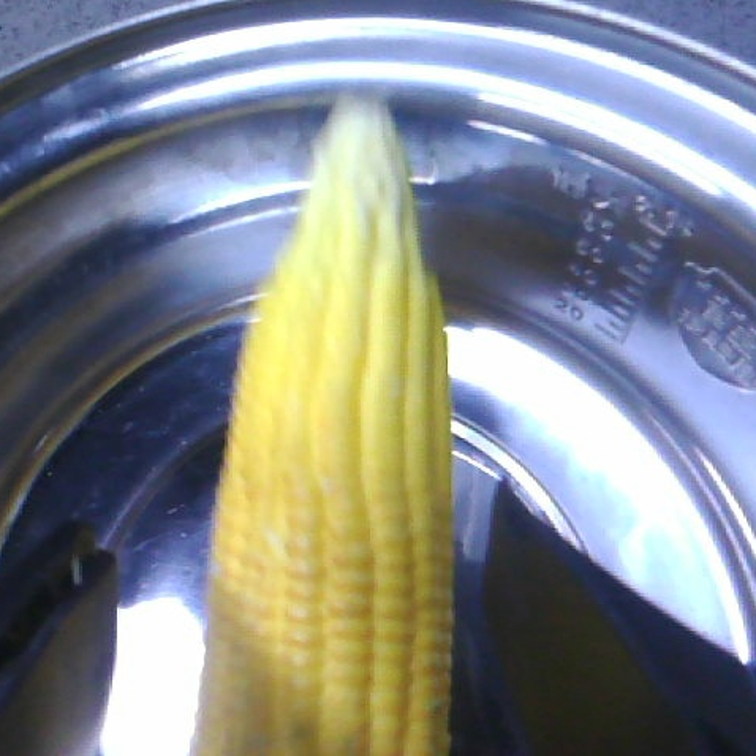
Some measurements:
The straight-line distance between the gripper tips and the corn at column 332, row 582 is 0.2 inches.
